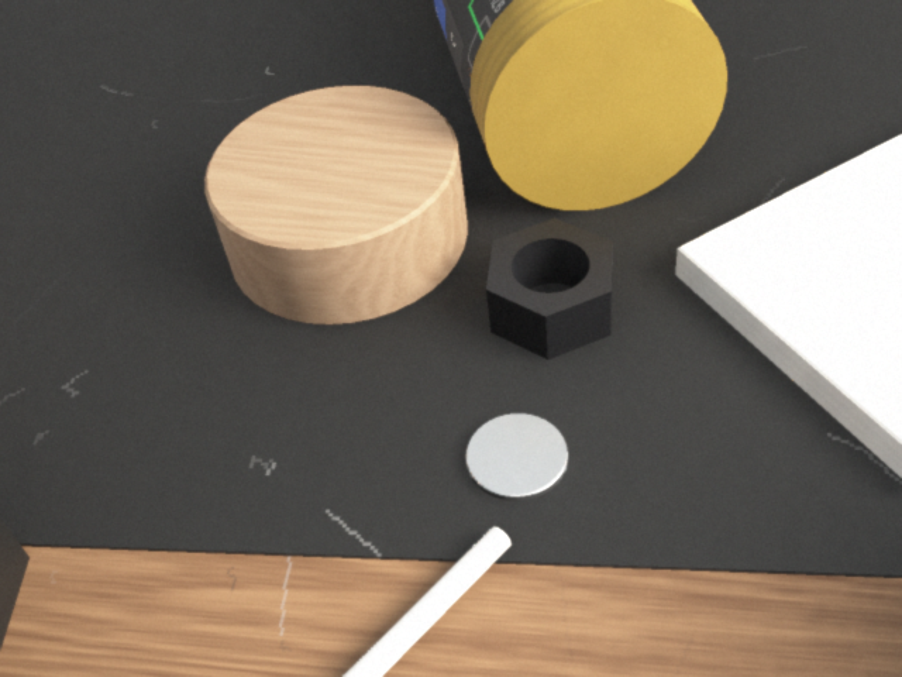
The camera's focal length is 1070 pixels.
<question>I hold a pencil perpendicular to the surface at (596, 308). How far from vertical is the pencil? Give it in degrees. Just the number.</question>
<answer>90</answer>
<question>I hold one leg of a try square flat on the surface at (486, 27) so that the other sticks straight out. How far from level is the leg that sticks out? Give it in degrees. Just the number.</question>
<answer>37</answer>
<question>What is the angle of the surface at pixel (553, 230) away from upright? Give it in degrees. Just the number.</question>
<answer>90</answer>
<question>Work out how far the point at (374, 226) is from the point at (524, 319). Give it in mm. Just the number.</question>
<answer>37</answer>
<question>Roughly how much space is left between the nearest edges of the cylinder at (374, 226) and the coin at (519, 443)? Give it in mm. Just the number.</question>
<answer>39</answer>
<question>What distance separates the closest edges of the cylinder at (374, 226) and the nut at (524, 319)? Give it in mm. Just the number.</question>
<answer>11</answer>
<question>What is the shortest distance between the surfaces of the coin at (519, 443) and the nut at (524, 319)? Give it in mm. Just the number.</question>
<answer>16</answer>
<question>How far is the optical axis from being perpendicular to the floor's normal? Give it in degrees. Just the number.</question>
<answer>47</answer>
